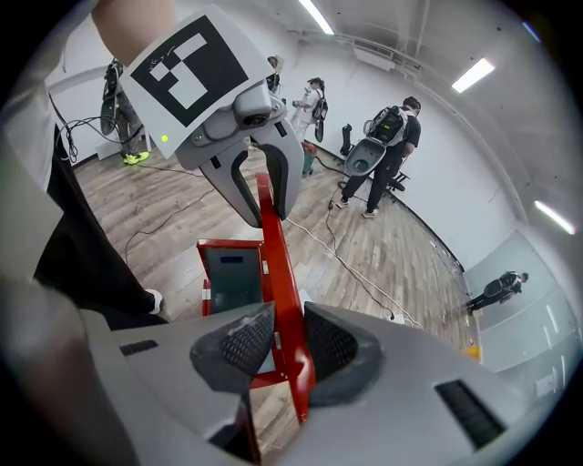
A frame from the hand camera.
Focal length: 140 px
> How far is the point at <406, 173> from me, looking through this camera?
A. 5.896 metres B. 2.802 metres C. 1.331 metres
B
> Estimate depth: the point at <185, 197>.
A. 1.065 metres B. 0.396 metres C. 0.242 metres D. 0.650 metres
A
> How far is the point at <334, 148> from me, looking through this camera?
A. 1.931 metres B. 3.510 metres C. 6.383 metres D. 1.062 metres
B
